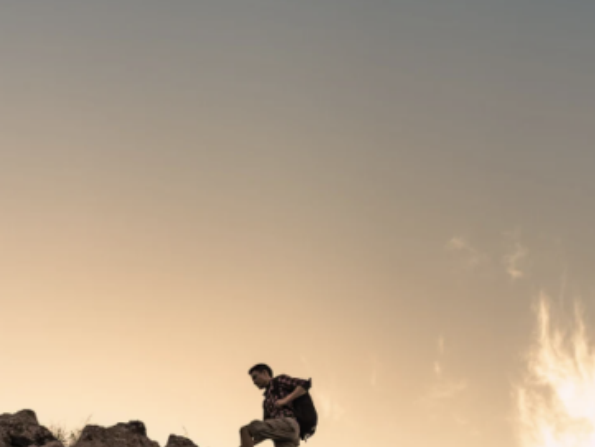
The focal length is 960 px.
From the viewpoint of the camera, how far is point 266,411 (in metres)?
21.3

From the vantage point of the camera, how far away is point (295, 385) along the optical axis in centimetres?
2168

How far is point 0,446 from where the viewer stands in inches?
788

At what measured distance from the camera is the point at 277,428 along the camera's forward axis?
20628 mm

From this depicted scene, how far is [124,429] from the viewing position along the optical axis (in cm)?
2071

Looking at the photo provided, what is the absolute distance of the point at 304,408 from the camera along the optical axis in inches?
838

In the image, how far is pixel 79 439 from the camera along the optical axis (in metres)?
20.3
